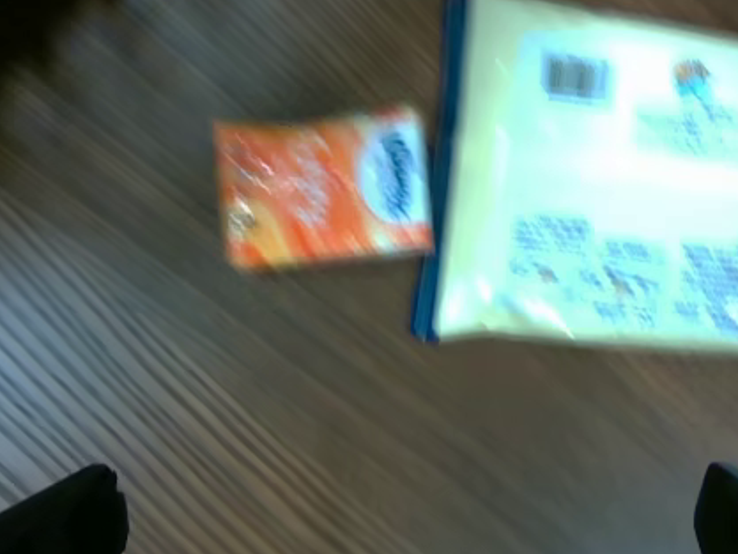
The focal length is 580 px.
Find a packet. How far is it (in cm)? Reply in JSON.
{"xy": [322, 183], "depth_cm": 21.6}
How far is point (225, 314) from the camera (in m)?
0.238
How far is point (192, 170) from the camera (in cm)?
23.3
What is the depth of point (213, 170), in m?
0.233
